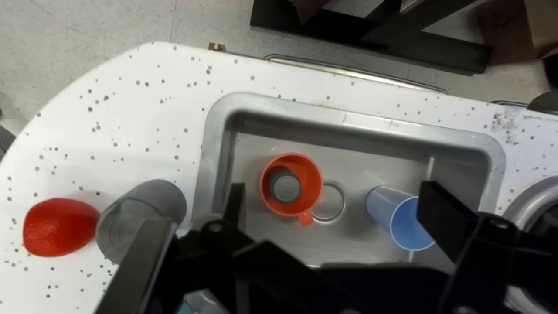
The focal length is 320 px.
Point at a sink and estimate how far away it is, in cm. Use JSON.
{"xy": [383, 127], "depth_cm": 26.0}
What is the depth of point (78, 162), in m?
0.248
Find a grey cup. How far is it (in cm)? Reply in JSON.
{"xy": [159, 202], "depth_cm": 20.9}
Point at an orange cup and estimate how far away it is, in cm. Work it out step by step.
Location: (310, 196)
Edge pixels: (281, 215), (300, 154)
Span in pixels = sqrt((300 - 281)^2 + (215 - 154)^2) = 64 px
Actual span: about 5.6 cm
Depth = focal length * actual span / span in pixels = 320 * 5.6 / 64 = 28.0 cm
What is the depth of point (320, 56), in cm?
78.6
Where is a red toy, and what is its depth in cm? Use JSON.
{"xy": [61, 226], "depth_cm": 22.4}
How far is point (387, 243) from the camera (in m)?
0.339
